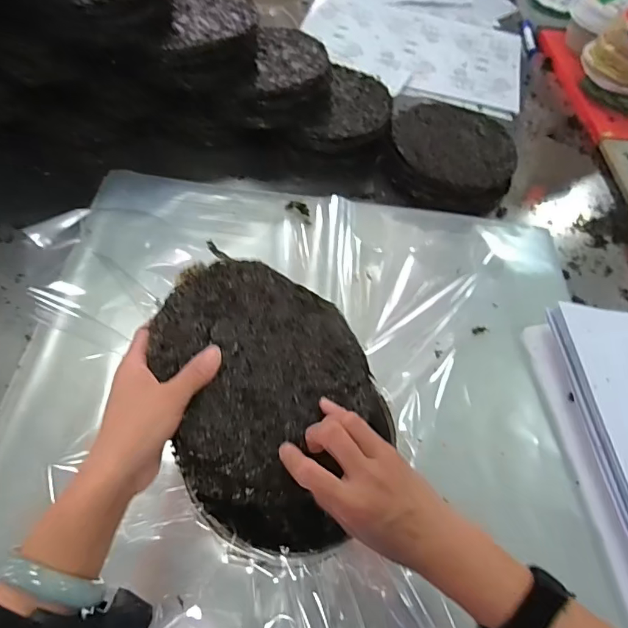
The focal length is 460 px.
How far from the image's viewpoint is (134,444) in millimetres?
301

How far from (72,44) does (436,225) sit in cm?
56.4

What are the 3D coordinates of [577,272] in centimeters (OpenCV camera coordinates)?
(40.1, -6.1, 74.3)

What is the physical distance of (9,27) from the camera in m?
0.55

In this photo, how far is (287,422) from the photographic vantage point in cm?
38.9

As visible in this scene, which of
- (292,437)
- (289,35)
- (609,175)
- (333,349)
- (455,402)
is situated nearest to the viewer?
(292,437)

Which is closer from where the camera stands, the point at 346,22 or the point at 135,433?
the point at 135,433

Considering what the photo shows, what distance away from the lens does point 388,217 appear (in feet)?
2.51

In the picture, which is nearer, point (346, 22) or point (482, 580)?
point (482, 580)

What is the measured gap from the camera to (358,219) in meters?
0.76

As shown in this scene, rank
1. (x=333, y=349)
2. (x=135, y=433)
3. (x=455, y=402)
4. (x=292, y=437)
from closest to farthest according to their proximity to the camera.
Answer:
(x=135, y=433)
(x=292, y=437)
(x=333, y=349)
(x=455, y=402)

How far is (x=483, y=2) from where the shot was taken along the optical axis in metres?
1.22

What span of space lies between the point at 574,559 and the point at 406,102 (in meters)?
0.82

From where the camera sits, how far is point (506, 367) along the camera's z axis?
608mm

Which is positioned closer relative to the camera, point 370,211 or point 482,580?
point 482,580

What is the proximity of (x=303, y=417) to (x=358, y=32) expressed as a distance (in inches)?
38.49

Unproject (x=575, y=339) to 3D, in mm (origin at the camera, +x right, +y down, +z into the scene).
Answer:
(332, 35, 613)

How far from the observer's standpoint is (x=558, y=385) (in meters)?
0.62

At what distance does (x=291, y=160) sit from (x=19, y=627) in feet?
2.31

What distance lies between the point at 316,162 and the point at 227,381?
20.09 inches

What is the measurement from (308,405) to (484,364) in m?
0.31

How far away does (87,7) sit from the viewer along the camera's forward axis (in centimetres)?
55.2

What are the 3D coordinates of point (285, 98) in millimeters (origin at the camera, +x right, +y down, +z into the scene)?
(-46, -317, 698)
